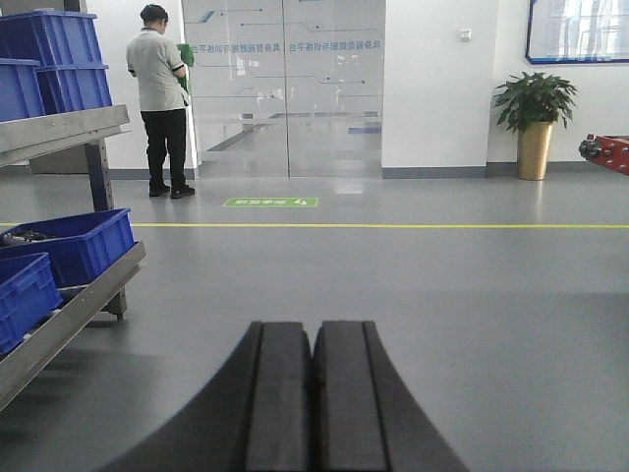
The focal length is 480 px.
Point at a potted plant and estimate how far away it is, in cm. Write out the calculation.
Pixel: (536, 100)
Edge pixels: (518, 159), (542, 73)
Apparent span = √((542 − 518)² + (159 − 73)²) = 89 px
Physical span ≈ 74.1 cm
Depth = focal length × physical span ÷ apparent span = 480 × 74.1 ÷ 89 = 399.6 cm
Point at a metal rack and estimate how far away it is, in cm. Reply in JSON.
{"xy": [37, 137], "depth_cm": 125.7}
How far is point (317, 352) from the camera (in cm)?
10.8
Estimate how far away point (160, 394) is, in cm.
157.7
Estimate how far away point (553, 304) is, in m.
2.074
